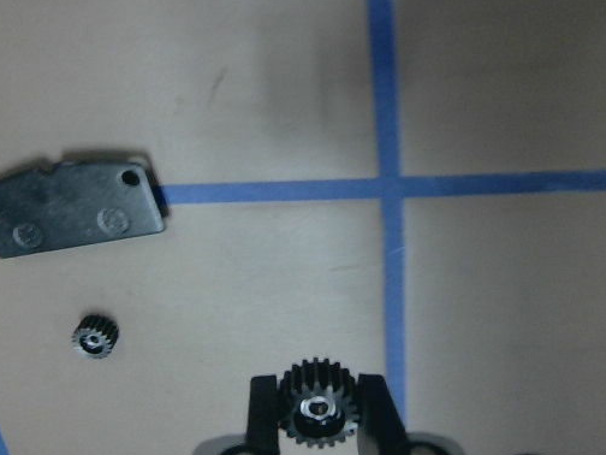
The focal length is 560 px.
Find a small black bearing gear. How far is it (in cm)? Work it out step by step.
Position in the image: (95, 337)
Edge pixels: (85, 355), (105, 316)
Size in pixels = √((105 - 85)² + (355 - 316)²) = 44 px
Actual size ≈ 2.3 cm
Depth = focal length × actual size / size in pixels = 560 × 2.3 / 44 = 29.3 cm
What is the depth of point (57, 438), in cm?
33.6
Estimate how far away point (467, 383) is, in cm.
28.6
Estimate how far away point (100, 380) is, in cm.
31.3
